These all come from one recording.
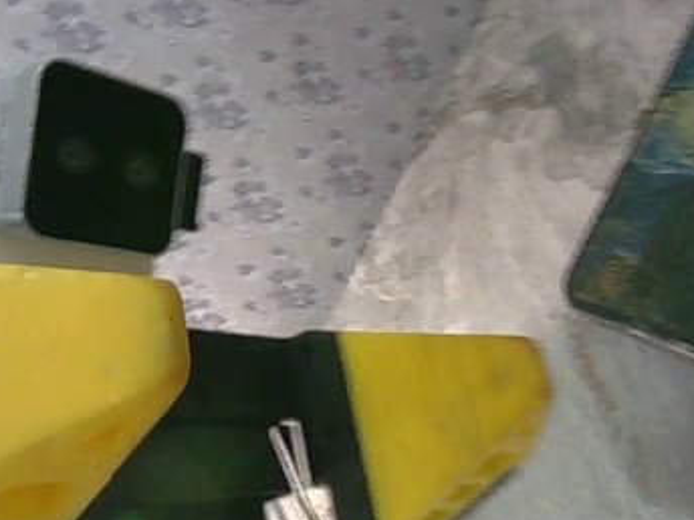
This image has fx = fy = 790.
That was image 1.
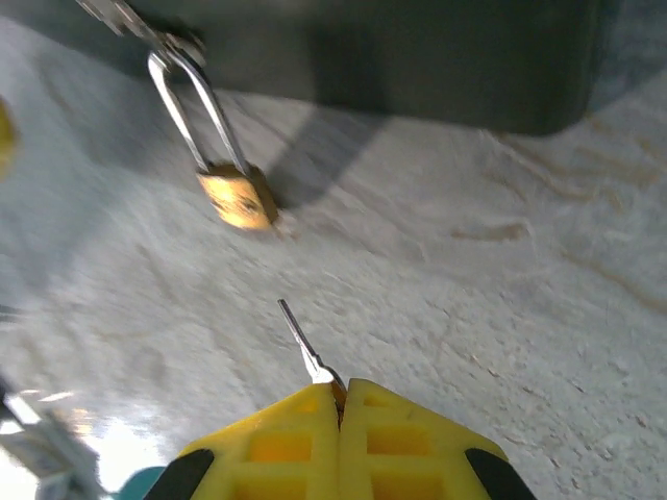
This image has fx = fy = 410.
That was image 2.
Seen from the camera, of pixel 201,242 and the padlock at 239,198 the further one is pixel 201,242.
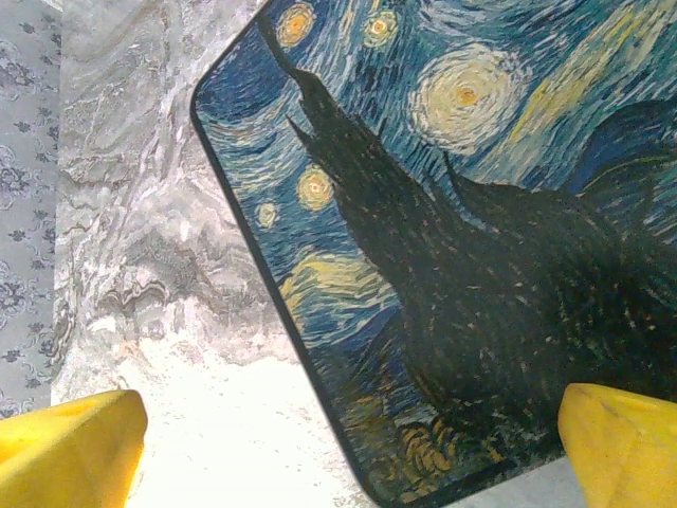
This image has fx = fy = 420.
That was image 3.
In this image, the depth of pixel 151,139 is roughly 336 millimetres.
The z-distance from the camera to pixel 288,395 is 237 millimetres.
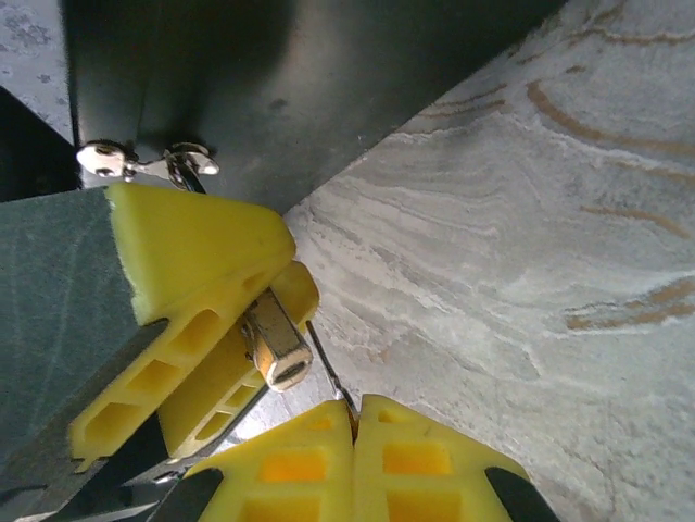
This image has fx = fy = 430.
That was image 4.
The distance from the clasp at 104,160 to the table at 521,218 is 105 millimetres.
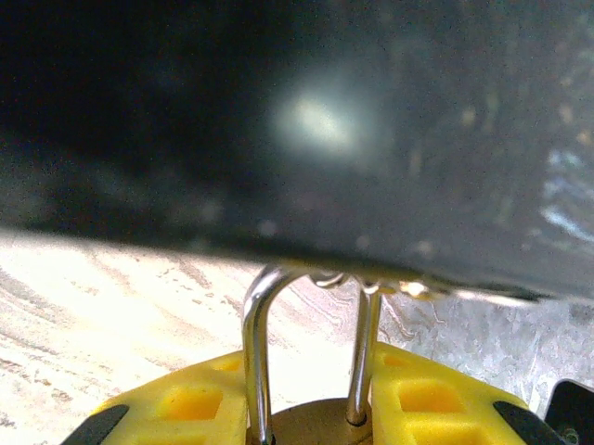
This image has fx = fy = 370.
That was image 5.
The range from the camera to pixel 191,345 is 110 millimetres.
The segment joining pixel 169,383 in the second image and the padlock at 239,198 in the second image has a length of 107 millimetres.
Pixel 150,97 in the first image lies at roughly 185 millimetres from the camera.
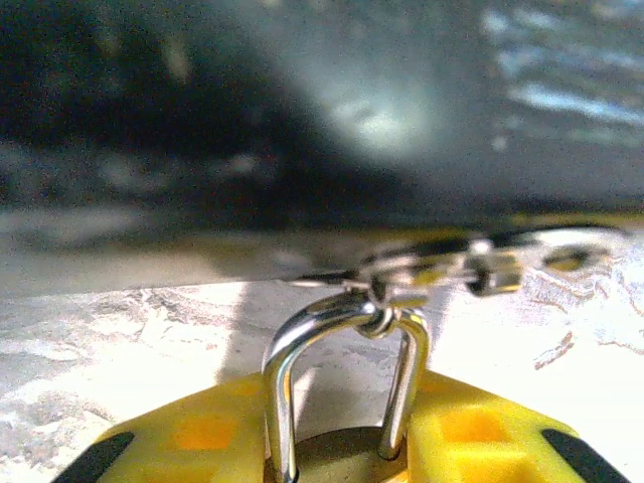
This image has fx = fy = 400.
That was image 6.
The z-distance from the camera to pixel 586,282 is 155 millimetres.
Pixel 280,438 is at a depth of 68 millimetres.
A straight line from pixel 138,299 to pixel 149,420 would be 30 millimetres long.
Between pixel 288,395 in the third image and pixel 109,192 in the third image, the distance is 248 millimetres.
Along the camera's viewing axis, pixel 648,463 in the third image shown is 68 millimetres out.
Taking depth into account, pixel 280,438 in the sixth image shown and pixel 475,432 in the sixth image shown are 36 millimetres apart.
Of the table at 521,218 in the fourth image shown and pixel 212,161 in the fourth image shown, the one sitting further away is pixel 212,161 in the fourth image shown.
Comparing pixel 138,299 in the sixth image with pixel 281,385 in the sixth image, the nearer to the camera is pixel 281,385 in the sixth image.
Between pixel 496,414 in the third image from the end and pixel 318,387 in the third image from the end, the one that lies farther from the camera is pixel 318,387 in the third image from the end.
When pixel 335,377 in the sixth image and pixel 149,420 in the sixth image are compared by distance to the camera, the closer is pixel 149,420 in the sixth image.
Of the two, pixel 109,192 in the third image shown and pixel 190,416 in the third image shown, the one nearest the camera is pixel 190,416 in the third image shown.
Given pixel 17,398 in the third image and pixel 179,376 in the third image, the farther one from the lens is pixel 17,398 in the third image.
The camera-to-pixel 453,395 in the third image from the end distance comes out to 110 millimetres.
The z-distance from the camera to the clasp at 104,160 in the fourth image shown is 111 millimetres.
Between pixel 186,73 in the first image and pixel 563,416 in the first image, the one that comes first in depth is pixel 563,416 in the first image.
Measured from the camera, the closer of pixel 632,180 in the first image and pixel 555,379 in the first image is pixel 632,180 in the first image.
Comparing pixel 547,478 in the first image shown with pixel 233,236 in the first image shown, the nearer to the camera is pixel 547,478 in the first image shown.
